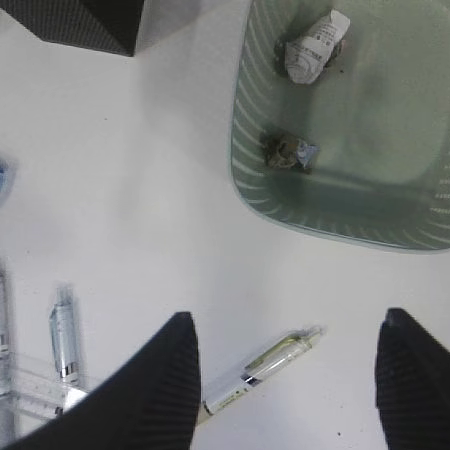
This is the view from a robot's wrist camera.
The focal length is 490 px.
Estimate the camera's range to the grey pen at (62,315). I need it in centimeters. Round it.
Somewhere near 35 cm.
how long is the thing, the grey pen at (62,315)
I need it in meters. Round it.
Probably 0.07 m.
